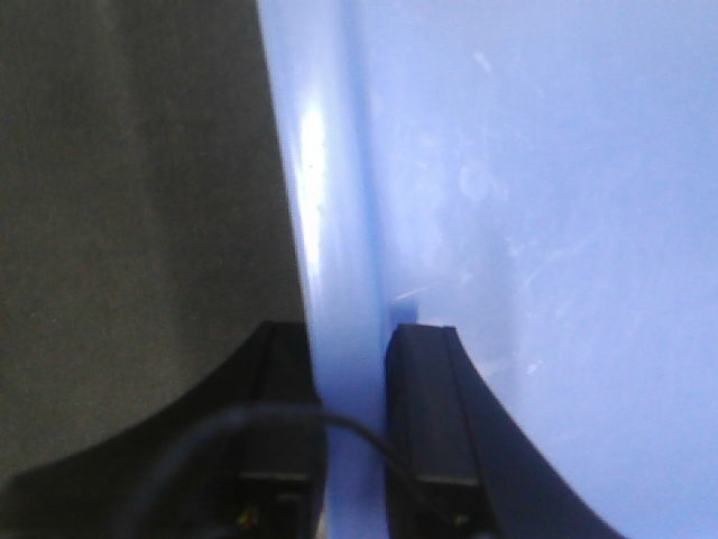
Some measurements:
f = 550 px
The camera's distance to point (378,58) comes out to 14.7 cm.
The camera's distance to point (503,362) comes out to 16.7 cm.
The camera's distance to point (543,131) comes out to 15.0 cm.
The camera's distance to point (131,473) comes out to 6.5 cm.
The camera's distance to point (327,124) comes out to 11.2 cm.
The camera's distance to point (368,505) comes out to 9.9 cm.
Seen from the camera, point (332,173) lies at a depth of 11.1 cm.
The estimated distance from point (368,505) to point (503,362) is 8.1 cm.
